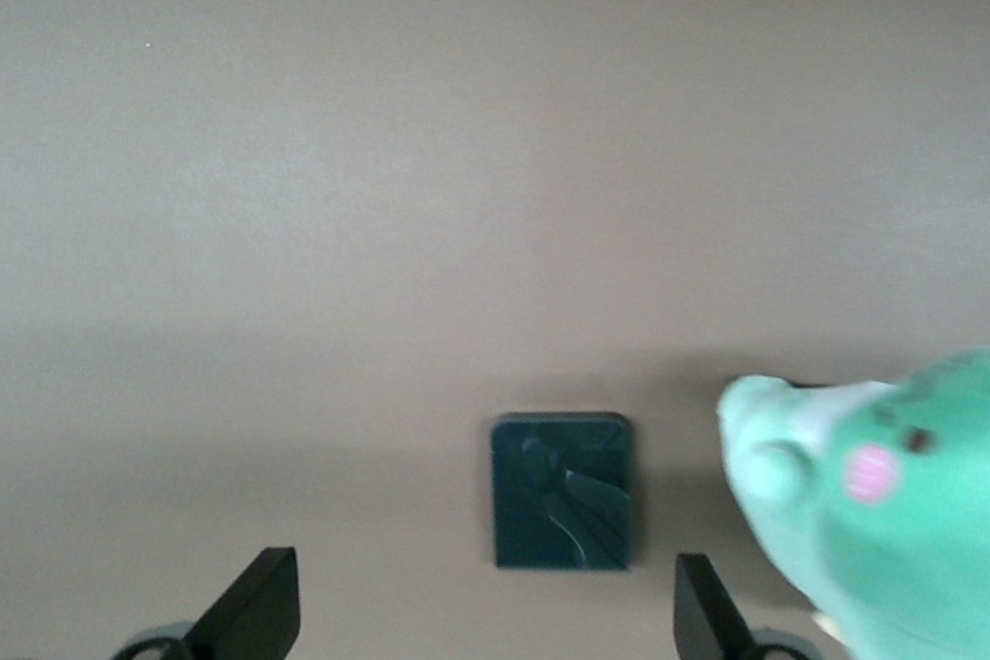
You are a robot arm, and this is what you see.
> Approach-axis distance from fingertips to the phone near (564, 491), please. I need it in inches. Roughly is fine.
approximately 7 inches
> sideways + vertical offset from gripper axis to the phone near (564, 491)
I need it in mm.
right by 28 millimeters and down by 45 millimeters
